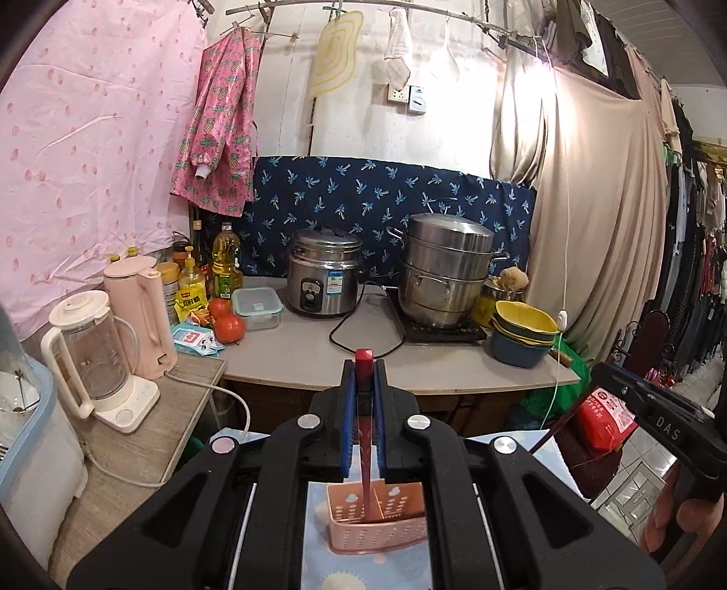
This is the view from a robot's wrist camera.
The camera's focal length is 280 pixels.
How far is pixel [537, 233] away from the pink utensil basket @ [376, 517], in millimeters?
about 1103 mm
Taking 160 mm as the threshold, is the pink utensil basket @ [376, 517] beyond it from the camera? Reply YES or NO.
YES
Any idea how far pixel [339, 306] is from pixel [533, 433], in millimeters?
about 685 mm
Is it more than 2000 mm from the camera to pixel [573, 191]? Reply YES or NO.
NO
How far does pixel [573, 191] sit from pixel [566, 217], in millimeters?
about 117 mm
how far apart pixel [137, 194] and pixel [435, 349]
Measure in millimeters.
about 1058 mm
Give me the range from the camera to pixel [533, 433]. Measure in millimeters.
about 525 mm
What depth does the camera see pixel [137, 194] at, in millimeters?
about 619 mm
